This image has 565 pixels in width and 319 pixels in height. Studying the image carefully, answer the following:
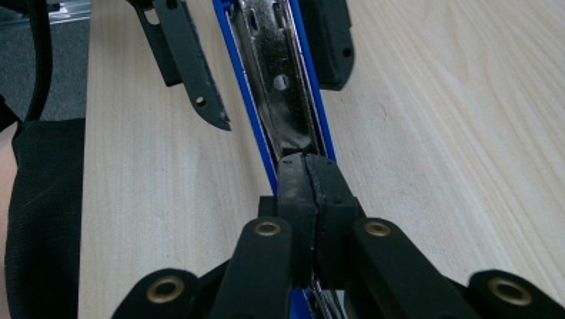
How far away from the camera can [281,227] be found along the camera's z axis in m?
0.070

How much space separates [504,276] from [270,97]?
72mm

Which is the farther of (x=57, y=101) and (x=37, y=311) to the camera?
(x=57, y=101)

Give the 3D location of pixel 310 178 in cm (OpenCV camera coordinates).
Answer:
(0.8, 0.5, 8.8)

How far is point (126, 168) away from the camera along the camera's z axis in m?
0.177

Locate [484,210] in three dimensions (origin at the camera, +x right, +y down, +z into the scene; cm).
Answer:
(10.8, 2.7, 16.6)

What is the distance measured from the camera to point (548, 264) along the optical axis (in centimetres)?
15.5

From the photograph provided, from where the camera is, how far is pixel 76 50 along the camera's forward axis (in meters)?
1.038

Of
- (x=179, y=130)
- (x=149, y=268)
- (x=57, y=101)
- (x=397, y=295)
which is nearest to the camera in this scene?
(x=397, y=295)

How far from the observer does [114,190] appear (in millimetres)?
171

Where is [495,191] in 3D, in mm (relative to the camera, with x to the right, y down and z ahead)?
(117, 18, 171)

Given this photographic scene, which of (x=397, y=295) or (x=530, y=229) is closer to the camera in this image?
(x=397, y=295)

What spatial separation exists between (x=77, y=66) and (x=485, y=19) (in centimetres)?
115.4

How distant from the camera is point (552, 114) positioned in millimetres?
191

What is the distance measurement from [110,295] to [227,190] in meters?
0.076

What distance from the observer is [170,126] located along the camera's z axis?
0.617 ft

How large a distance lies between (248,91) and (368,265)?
0.063m

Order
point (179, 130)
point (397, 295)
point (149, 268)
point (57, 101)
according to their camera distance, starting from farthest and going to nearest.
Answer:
point (57, 101) → point (179, 130) → point (149, 268) → point (397, 295)

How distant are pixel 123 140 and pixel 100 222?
50 mm

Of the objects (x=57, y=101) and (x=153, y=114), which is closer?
(x=153, y=114)

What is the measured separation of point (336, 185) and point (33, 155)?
0.217m

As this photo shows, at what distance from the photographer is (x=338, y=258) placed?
78 millimetres

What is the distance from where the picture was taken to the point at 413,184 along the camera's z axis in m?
0.172
